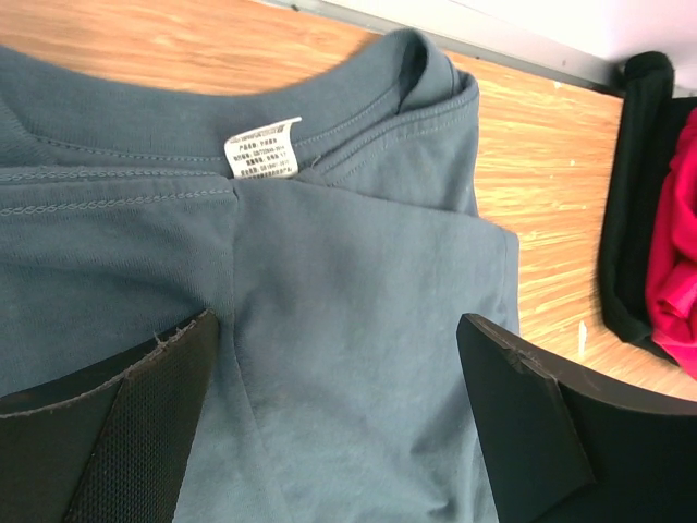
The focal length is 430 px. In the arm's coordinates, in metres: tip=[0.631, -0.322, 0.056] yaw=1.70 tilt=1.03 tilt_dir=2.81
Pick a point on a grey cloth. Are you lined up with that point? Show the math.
Grey cloth: at (340, 271)
Spot straight below the gripper: (308, 311)
Offset right in the picture ≈ 0.014 m
Offset up in the picture ≈ 0.014 m
Picture right, in the arm's axes = (cos(yaw), sin(yaw)) = (cos(1.70), sin(1.70)) = (-0.129, 0.992)
Picture up, in the arm's axes = (-sin(yaw), cos(yaw)) = (-0.992, -0.129)
Move = offset right × picture right + offset up × picture up = 0.014 × (-0.129, 0.992) + 0.014 × (-0.992, -0.129) = (-0.016, 0.012) m
Target = tip + move = (0.631, -0.322) + (-0.016, 0.012) = (0.615, -0.310) m
Distance to move = √((-0.016)² + 0.012²) = 0.02000 m
Lined up (within 0.02 m)? 0.02000 ≥ 0.02, so no
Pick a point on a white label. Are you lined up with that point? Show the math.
White label: at (259, 153)
Spot straight below the gripper: (308, 311)
Offset right in the picture ≈ -0.021 m
Offset up in the picture ≈ 0.057 m
Picture right, in the arm's axes = (cos(yaw), sin(yaw)) = (cos(1.70), sin(1.70)) = (-0.129, 0.992)
Picture up, in the arm's axes = (-sin(yaw), cos(yaw)) = (-0.992, -0.129)
Move = offset right × picture right + offset up × picture up = -0.021 × (-0.129, 0.992) + 0.057 × (-0.992, -0.129) = (-0.054, -0.028) m
Target = tip + move = (0.631, -0.322) + (-0.054, -0.028) = (0.577, -0.350) m
Distance to move = √((-0.054)² + (-0.028)²) = 0.061 m
Lined up (within 0.02 m)? 0.061 ≥ 0.02, so no
